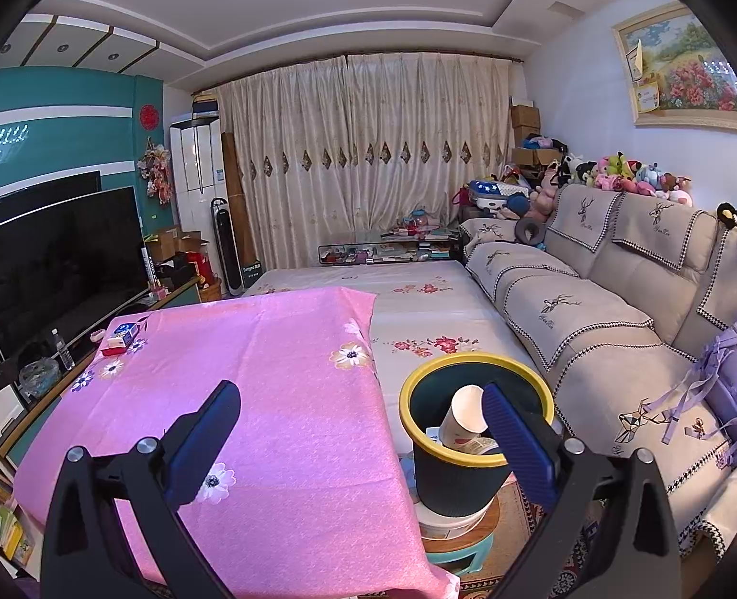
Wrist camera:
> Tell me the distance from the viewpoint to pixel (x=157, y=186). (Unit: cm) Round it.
Approx. 198 cm
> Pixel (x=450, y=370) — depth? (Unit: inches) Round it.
Approx. 19 in
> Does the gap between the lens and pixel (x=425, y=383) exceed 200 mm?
Yes
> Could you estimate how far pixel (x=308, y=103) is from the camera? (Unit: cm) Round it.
Approx. 245 cm
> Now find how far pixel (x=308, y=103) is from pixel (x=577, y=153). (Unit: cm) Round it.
Approx. 253 cm
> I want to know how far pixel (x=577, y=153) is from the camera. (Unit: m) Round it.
Approx. 1.70 m
